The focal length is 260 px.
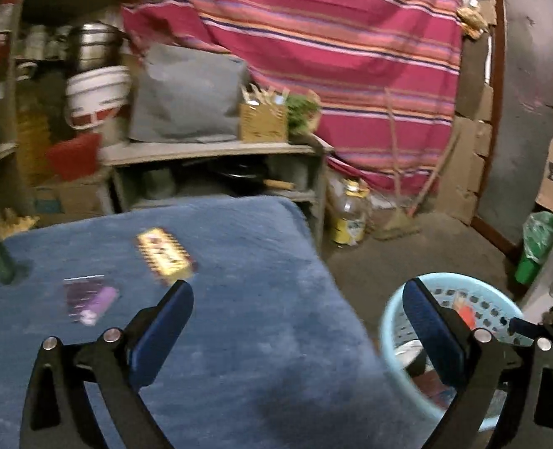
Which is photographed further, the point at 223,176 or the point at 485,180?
the point at 485,180

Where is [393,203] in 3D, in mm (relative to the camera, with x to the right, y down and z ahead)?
(695, -122, 1412)

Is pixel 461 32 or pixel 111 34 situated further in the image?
pixel 461 32

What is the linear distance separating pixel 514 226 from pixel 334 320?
1520 millimetres

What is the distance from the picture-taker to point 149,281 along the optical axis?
1.090 ft

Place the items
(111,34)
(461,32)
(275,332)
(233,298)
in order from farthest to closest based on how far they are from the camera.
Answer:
(461,32), (111,34), (233,298), (275,332)

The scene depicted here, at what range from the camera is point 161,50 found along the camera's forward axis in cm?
70.0

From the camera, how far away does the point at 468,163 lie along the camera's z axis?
1.288 metres

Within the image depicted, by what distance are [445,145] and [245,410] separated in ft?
5.571

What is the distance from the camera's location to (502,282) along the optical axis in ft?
3.003

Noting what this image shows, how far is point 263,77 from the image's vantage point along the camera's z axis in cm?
99.3

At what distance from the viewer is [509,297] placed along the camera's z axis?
821mm

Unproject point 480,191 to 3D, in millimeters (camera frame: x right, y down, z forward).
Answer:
(1290, -193, 1251)

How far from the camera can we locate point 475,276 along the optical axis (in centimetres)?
98.6

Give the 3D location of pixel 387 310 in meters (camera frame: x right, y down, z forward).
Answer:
(0.132, 0.106, 0.279)

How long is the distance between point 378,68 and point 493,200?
41.96 inches

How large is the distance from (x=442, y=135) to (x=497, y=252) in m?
0.811

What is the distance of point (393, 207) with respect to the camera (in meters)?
1.410

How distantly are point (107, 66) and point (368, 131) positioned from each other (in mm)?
1298

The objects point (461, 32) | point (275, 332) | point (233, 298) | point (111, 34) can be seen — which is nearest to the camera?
point (275, 332)

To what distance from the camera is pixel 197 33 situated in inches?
32.89

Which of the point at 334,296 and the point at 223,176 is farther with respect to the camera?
the point at 223,176

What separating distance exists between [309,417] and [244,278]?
0.200m
